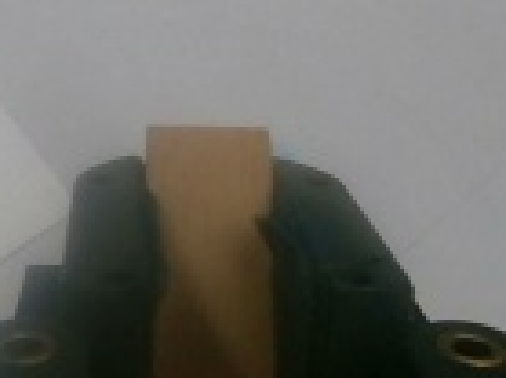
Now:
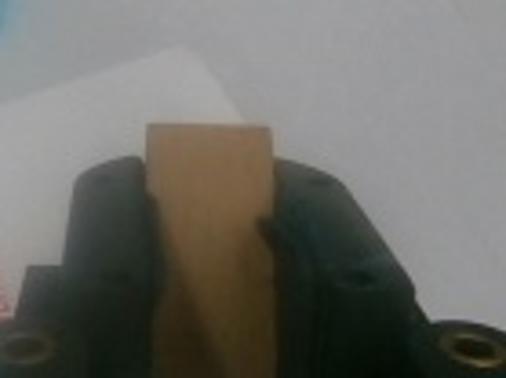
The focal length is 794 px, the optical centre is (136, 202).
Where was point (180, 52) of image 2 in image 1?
out of view
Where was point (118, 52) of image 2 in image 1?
out of view
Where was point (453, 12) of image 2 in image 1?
out of view
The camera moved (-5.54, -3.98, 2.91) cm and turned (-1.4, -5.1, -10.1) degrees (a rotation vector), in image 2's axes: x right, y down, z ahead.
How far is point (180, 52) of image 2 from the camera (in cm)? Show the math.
Match in image 1: out of view, so can't triangulate
Depth ≈ 23.6 cm
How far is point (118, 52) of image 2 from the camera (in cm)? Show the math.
Match in image 1: out of view, so can't triangulate
Depth ≈ 23.4 cm
